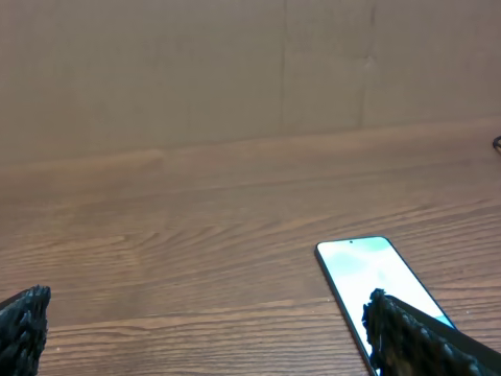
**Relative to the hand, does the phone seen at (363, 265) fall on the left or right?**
Looks like right.

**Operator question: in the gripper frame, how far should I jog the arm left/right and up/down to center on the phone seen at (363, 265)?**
Shift 14.8 centimetres to the right and 13.8 centimetres down.

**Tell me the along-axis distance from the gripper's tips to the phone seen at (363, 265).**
About 19.0 centimetres.

